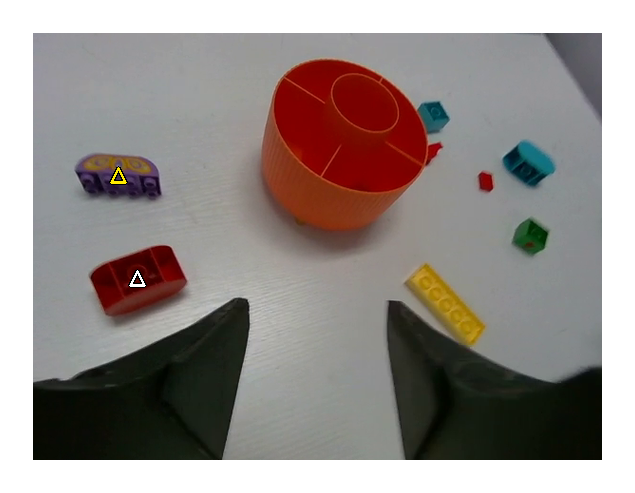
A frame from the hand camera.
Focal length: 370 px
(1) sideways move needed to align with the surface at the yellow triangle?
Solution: 17.5cm to the left.
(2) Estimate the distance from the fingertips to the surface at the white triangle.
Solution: 19.2cm.
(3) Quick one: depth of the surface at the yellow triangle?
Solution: 31.3cm.
